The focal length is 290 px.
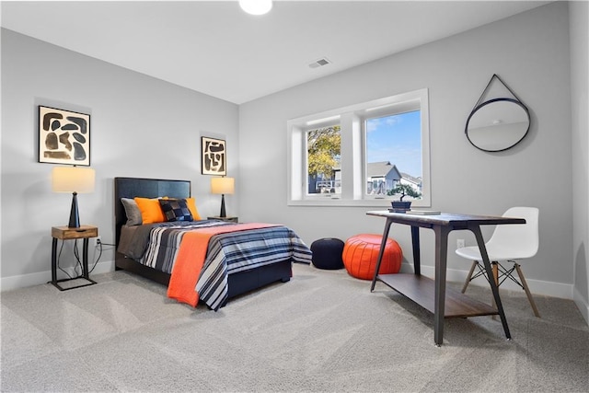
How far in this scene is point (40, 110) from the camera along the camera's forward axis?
3.15 metres

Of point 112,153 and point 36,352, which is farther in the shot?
point 112,153

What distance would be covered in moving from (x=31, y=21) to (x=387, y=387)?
4.29 metres

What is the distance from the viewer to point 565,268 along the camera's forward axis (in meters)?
2.54

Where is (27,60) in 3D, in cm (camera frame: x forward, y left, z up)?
(310, 286, 146)

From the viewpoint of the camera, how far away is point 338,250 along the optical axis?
3.64 m

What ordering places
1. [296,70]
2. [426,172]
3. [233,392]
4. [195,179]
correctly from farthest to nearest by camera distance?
[195,179]
[296,70]
[426,172]
[233,392]

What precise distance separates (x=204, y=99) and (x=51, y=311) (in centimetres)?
360

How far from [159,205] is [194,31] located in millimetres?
2079

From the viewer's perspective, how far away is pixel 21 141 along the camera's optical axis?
3.04 m

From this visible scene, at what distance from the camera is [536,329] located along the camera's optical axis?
195 cm

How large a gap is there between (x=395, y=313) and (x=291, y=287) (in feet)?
3.49

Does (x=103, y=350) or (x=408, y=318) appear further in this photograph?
(x=408, y=318)

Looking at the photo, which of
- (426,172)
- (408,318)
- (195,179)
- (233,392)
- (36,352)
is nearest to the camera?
(233,392)

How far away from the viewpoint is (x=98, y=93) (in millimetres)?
3629

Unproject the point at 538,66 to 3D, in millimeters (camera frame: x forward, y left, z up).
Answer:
(2664, -2244, 1192)

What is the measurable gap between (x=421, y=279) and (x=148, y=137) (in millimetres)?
3890

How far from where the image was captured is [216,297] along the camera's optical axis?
2260 millimetres

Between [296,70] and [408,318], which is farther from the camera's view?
[296,70]

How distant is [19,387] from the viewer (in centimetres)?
138

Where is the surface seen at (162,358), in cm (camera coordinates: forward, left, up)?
(163, 74, -91)

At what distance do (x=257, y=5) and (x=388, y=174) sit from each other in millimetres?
2481

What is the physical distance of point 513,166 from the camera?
2781mm
